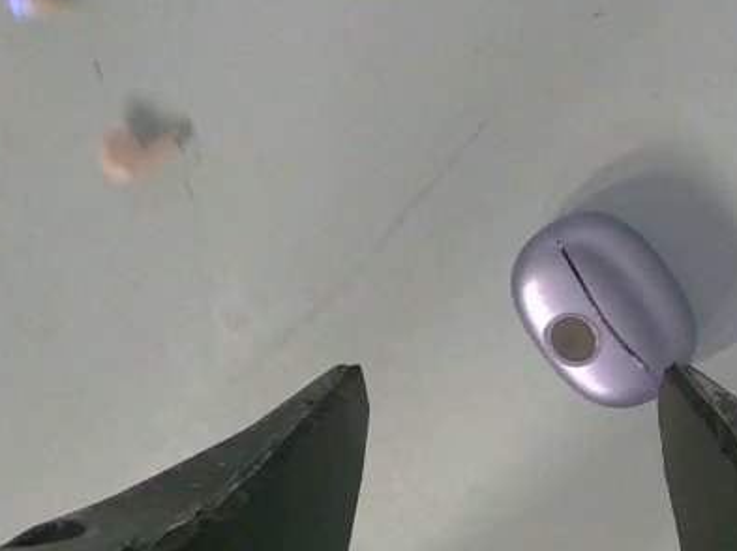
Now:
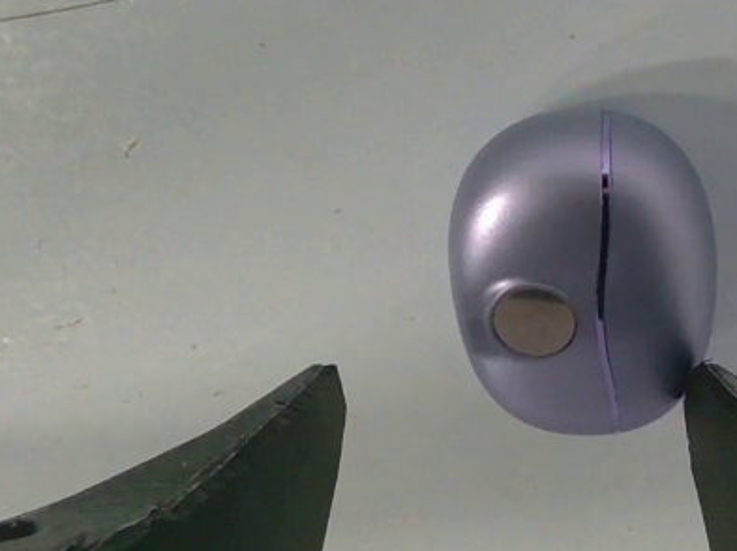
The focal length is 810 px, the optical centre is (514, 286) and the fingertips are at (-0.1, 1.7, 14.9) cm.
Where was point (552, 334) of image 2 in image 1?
[586, 342]
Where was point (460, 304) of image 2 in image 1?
[539, 347]
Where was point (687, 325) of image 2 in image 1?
[663, 328]
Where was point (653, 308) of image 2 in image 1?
[638, 317]
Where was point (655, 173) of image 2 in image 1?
[596, 230]
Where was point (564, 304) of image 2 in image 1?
[582, 321]
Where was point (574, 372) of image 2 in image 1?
[612, 362]
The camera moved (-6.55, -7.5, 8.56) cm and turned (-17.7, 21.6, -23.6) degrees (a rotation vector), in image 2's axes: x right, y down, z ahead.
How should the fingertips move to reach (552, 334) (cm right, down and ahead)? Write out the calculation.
Same point in image 1: (586, 342)
Lens distortion: small
Corrected for the turn = (586, 342) rotated by (17.7, -21.6, 23.6) degrees = (302, 49)
Shift in y = 49 − 334 = -285 px
Pixels from centre = 49 − 286 = -237 px
Depth = (focal length × move down − pixels from centre × move ahead) ÷ shift = (810 × (-7.5) − (-237) × 8.56) ÷ (-285) = (-6075 − (-2028.72)) ÷ (-285) = -4046.28 ÷ (-285) = 14.2 cm
Right of the camera = (x − centre x) × depth ÷ focal length = (552 − 514) × 14.2 ÷ 810 = 0.7 cm
Down from the camera = (y − centre y) × depth ÷ focal length = (334 − 286) × 14.2 ÷ 810 = 0.8 cm
From the fingertips = (right, down, depth) − fingertips = (0.7, 0.8, 14.2) − (-0.1, 1.7, 14.9) = (0.8, -0.9, -0.7) cm
Between the fingers? maybe
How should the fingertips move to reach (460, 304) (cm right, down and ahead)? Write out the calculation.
Same point in image 1: (539, 347)
Lens distortion: small
Corrected for the turn = (539, 347) rotated by (17.7, -21.6, 23.6) degrees = (250, 31)
Shift in y = 31 − 304 = -273 px
Pixels from centre = 31 − 286 = -255 px
Depth = (focal length × move down − pixels from centre × move ahead) ÷ shift = (810 × (-7.5) − (-255) × 8.56) ÷ (-273) = (-6075 − (-2182.8)) ÷ (-273) = -3892.2 ÷ (-273) = 14.3 cm
Right of the camera = (x − centre x) × depth ÷ focal length = (460 − 514) × 14.3 ÷ 810 = -1.0 cm
Down from the camera = (y − centre y) × depth ÷ focal length = (304 − 286) × 14.3 ÷ 810 = 0.3 cm
From the fingertips = (right, down, depth) − fingertips = (-1.0, 0.3, 14.3) − (-0.1, 1.7, 14.9) = (-0.9, -1.4, -0.6) cm
Between the fingers? maybe
